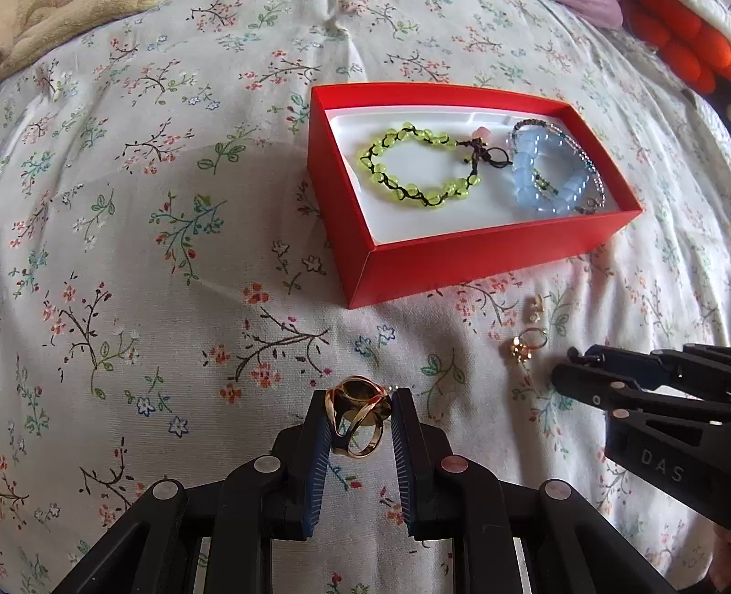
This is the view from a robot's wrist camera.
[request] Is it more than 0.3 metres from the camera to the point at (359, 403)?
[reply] no
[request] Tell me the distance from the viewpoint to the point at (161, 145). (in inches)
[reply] 6.7 inches
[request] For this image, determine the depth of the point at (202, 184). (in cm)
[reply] 16.3 centimetres
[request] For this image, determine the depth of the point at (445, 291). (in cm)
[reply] 17.0 centimetres
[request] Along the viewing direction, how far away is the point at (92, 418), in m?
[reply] 0.119 metres
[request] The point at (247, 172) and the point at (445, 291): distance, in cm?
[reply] 12.7 centimetres
